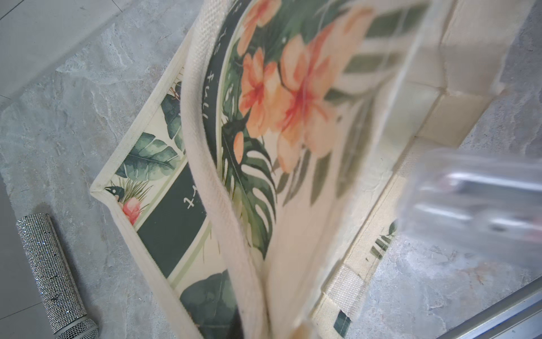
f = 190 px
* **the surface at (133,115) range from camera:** 33.7 cm
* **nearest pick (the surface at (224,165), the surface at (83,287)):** the surface at (224,165)
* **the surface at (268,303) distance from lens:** 10.1 cm
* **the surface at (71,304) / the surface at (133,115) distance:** 29.4 cm
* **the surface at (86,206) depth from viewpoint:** 33.2 cm
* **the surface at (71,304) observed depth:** 28.9 cm
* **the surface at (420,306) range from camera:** 25.4 cm
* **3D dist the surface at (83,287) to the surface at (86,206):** 12.7 cm
